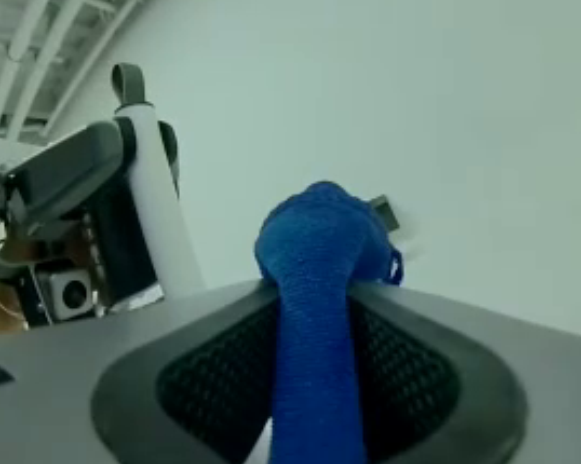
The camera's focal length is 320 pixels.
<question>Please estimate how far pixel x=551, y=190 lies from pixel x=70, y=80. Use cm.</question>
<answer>My estimate is 259.6 cm.</answer>
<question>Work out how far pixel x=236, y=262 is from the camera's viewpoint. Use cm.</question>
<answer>It's roughly 125.1 cm from the lens.</answer>
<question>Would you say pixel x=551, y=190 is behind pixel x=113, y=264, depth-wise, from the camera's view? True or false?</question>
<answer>true</answer>
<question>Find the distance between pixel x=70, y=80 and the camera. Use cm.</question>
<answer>Roughly 183.6 cm.</answer>
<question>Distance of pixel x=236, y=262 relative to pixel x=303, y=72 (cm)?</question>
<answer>roughly 72.7 cm</answer>
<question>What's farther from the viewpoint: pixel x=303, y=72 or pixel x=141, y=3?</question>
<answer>Pixel x=141, y=3, by depth.</answer>
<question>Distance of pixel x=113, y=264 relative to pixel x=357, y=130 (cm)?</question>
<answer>Somewhere around 80.6 cm.</answer>
